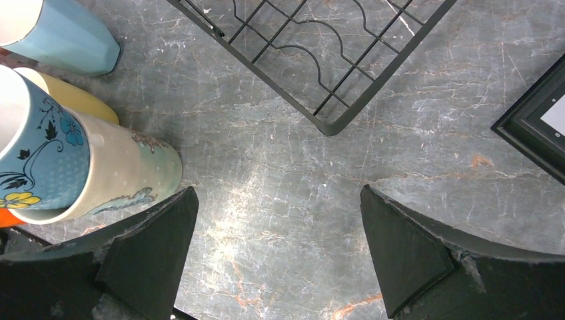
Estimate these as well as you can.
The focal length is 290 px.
Hit the blue cup at pixel [44, 143] from its left side, as seen in the image: would it move toward the picture's middle?
yes
Does the beige cup at pixel [136, 167] come after or before the image centre in a left-to-right scan?
before
